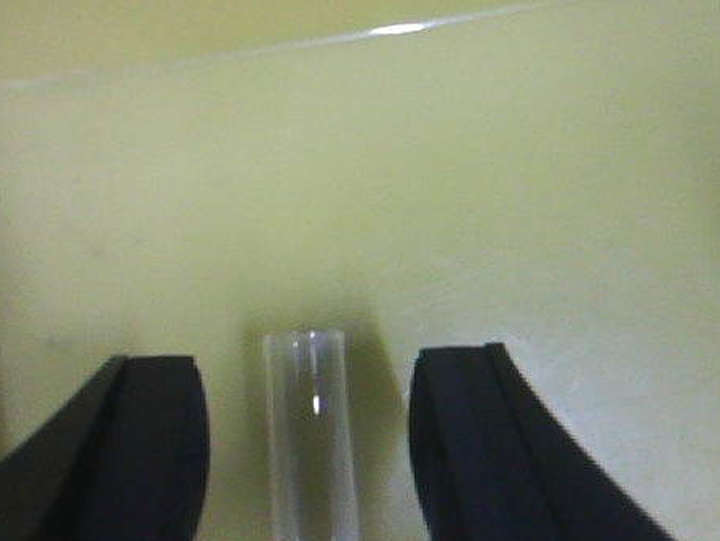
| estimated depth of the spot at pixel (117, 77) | 159 millimetres |
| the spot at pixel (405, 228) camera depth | 165 millimetres |
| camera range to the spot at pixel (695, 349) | 167 millimetres |
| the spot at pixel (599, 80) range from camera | 174 millimetres |
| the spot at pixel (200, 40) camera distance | 157 millimetres |
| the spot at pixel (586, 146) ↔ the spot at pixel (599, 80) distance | 15 millimetres |
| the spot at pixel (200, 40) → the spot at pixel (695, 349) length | 118 millimetres |
